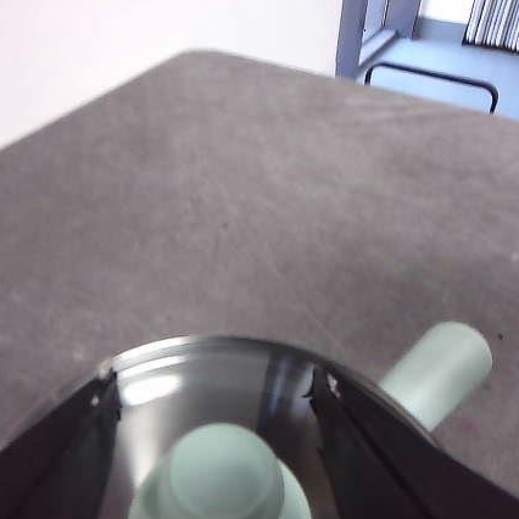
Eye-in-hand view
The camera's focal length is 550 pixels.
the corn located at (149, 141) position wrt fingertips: not in view
